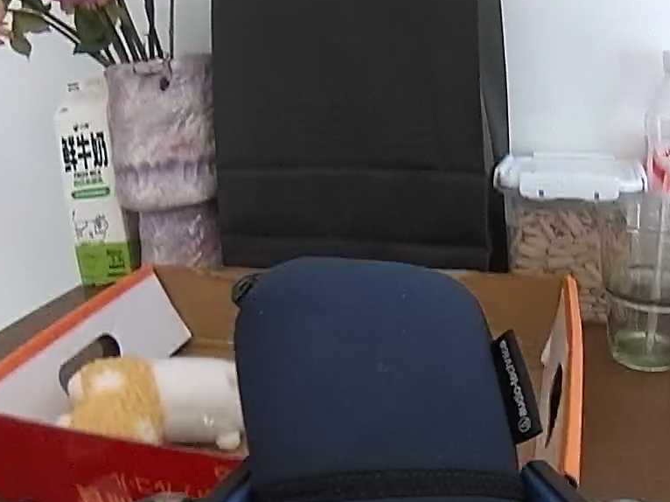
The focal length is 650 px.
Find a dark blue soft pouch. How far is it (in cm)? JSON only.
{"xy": [377, 421], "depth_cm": 12.6}
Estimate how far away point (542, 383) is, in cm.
43.9
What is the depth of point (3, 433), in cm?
29.4
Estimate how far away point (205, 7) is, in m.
0.63
